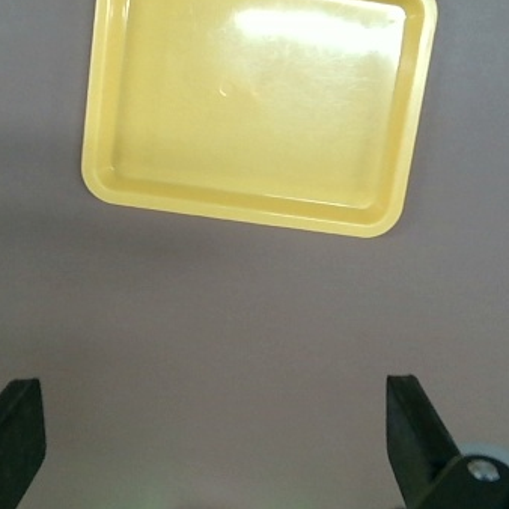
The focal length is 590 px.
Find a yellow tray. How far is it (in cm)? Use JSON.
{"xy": [258, 79], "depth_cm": 60.5}
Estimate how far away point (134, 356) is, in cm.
65.7
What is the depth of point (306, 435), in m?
0.669
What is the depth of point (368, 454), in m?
0.672
